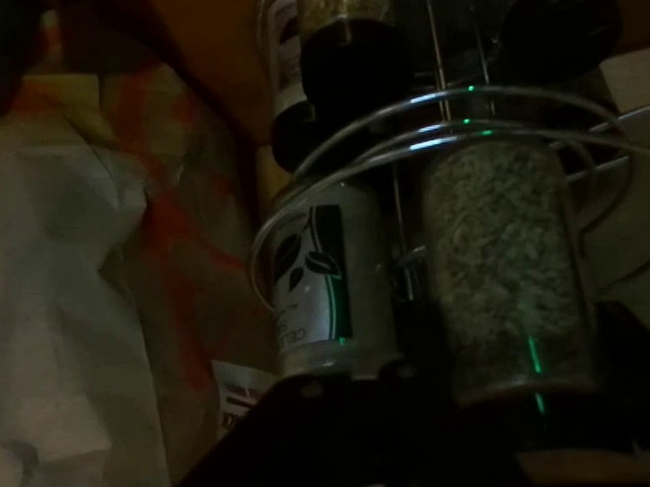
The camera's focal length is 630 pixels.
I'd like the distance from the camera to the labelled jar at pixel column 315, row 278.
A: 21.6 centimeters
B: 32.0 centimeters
A
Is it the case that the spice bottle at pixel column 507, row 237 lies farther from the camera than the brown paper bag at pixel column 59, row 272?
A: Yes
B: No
B
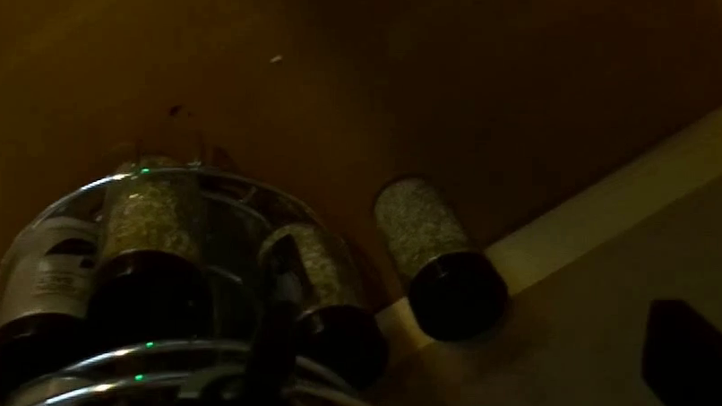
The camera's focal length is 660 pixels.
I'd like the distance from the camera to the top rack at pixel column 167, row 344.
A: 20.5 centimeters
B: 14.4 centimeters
A
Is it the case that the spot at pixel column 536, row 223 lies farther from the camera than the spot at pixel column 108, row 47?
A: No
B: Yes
B
